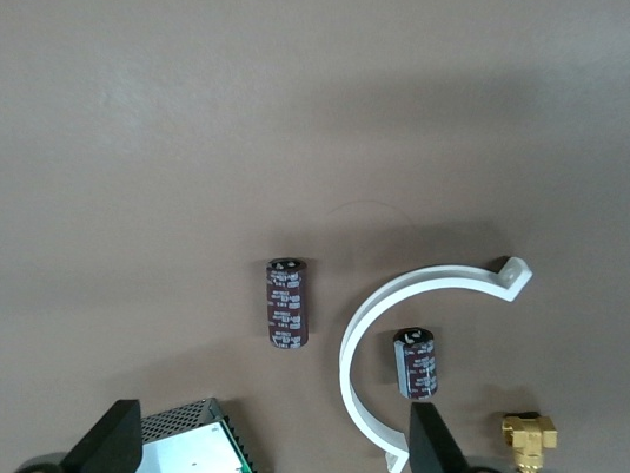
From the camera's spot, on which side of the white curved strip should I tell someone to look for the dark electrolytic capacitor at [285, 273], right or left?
left
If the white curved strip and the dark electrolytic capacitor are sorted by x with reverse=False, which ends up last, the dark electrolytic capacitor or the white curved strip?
the white curved strip
